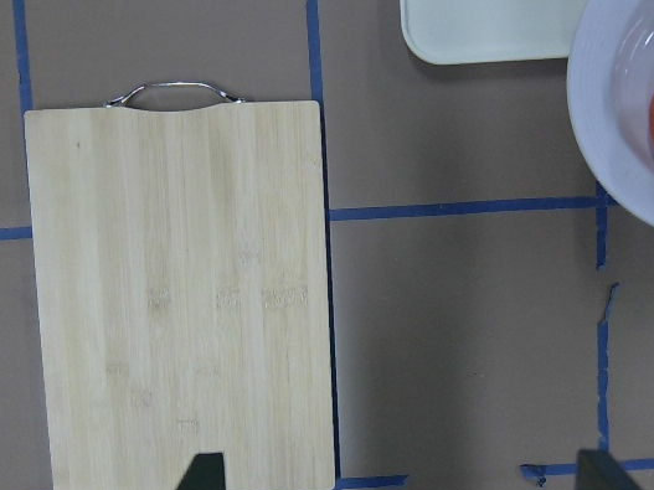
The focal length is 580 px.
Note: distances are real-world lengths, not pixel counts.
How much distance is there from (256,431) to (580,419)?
286 mm

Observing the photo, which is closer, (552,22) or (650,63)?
(650,63)

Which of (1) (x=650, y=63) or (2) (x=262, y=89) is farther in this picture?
(2) (x=262, y=89)

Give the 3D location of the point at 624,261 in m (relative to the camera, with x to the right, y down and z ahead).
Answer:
(0.258, 0.014, 0.489)

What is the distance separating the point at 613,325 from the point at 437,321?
0.508 feet

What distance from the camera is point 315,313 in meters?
0.49

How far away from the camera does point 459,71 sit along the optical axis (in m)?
0.48

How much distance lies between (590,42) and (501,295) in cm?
21.3

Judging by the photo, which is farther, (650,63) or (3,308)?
(3,308)

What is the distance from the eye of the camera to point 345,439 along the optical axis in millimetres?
504

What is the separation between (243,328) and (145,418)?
11.6 centimetres

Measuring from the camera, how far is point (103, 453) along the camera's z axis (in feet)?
1.64

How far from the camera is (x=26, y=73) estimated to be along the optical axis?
0.49 meters

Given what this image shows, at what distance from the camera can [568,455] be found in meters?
0.50

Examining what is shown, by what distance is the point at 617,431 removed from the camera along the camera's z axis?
499 mm

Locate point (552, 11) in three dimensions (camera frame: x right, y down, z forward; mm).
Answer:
(188, -194, 477)

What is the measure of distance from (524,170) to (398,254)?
12.9 cm

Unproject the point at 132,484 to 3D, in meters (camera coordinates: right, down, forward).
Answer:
(-0.169, 0.208, 0.501)

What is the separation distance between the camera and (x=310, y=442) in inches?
19.58

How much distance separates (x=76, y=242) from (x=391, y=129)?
11.06 inches

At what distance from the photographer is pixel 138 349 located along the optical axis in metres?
0.49
